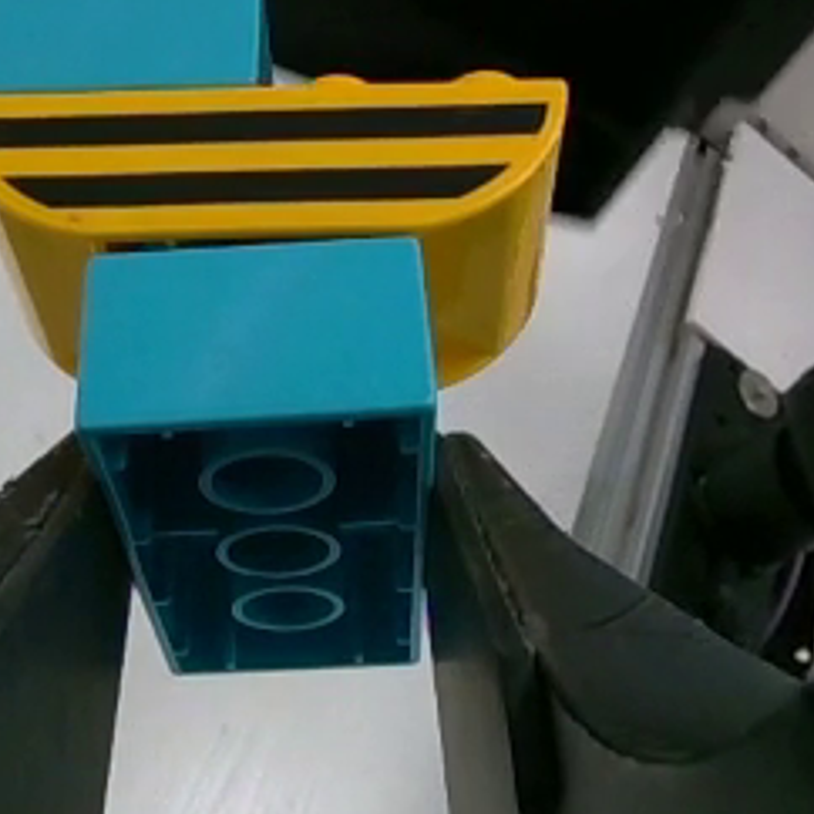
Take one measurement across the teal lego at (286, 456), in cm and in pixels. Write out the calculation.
Real size ~ 3.1 cm
Edge pixels: (97, 464), (433, 450)
Apparent size = sqrt((433 - 97)**2 + (464 - 450)**2) = 336 px
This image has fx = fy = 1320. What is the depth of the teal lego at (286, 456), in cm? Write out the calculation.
Depth = focal length * real size / apparent size = 1320 * 3.1 / 336 = 12.2 cm
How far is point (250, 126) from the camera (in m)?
0.131
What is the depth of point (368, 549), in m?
0.140
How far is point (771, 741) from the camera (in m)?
0.041
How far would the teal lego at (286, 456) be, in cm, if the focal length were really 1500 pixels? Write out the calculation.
Depth = focal length * real size / apparent size = 1500 * 3.1 / 336 = 13.8 cm
